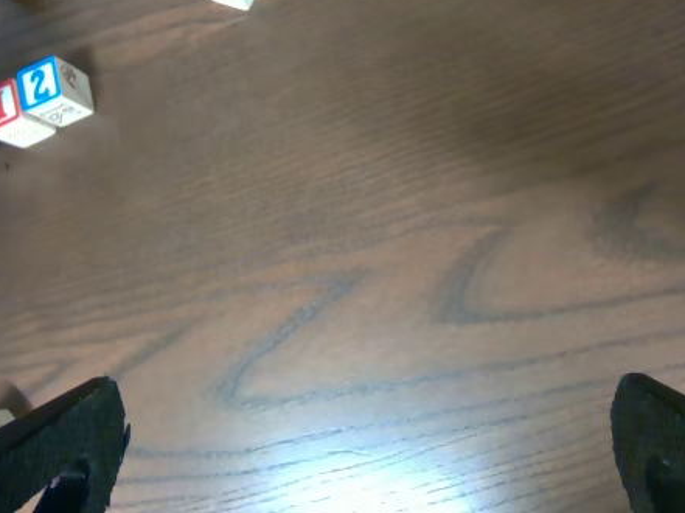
[INFO] the cube @ (17, 129) offset from gripper (L/R): Left by 0.224 m.
[INFO] the cube @ (17, 129) forward offset from the fingertips along the approach axis: 0.248 m.
[INFO] gripper aim correction toward the block @ (56, 94): Left by 0.189 m / up by 0.020 m.
[INFO] the block @ (56, 94) distance along gripper axis: 0.242 m.
